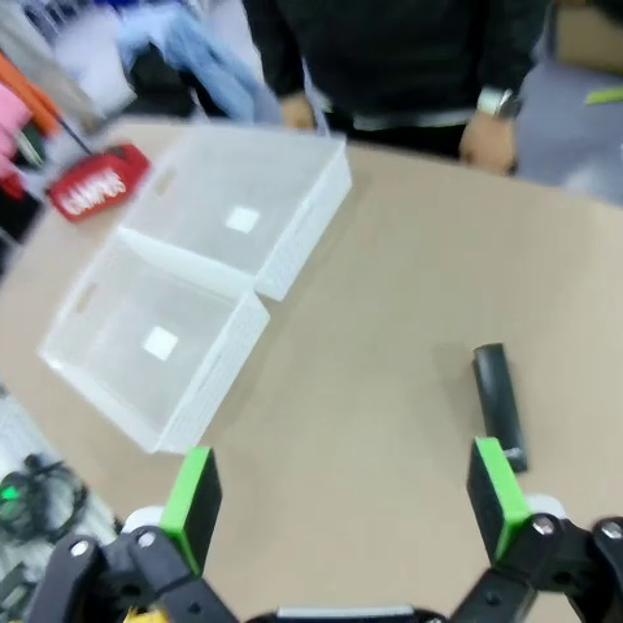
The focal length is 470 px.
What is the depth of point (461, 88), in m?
0.64
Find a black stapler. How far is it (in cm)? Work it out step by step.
Pixel: (500, 395)
Opposite edges: (481, 413), (516, 406)
Span in pixels = √((516 − 481)² + (413 − 406)²) = 36 px
Real span ≈ 3.1 cm
Depth = focal length × real span / span in pixels = 470 × 3.1 / 36 = 40.5 cm
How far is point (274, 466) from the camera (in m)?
0.48
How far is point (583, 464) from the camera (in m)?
0.39
